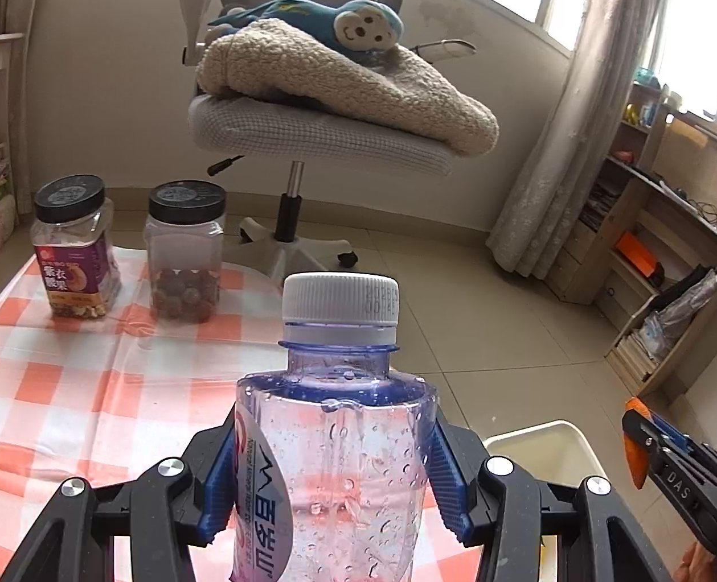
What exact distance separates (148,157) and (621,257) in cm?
200.0

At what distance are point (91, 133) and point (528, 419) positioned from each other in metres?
1.65

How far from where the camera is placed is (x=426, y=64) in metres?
0.54

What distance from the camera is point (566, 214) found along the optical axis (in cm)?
128.8

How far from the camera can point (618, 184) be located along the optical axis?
3.968ft

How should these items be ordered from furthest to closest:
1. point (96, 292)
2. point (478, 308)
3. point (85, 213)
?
point (478, 308), point (96, 292), point (85, 213)

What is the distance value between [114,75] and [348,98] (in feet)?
3.14

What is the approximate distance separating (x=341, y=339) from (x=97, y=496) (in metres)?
0.07

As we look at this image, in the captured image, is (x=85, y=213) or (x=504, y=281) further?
(x=504, y=281)

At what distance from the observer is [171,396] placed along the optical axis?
0.32 metres

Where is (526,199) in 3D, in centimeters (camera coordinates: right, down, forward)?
(68.3, -37.7, 127.7)

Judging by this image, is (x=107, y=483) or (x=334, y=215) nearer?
(x=107, y=483)

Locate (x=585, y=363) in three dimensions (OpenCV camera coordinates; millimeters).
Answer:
(864, 256, 1105)

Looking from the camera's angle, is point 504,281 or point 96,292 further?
point 504,281

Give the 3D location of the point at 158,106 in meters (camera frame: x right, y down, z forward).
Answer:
(-0.657, -0.641, 0.925)

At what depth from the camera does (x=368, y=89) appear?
46.3 centimetres

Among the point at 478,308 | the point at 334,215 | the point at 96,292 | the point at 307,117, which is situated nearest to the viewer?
the point at 96,292

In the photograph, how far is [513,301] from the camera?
1.30 metres

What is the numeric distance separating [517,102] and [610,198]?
0.59 metres

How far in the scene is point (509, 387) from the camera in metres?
0.89

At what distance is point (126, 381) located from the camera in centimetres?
31.0

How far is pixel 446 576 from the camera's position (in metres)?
0.24

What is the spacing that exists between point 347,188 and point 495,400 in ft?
3.06
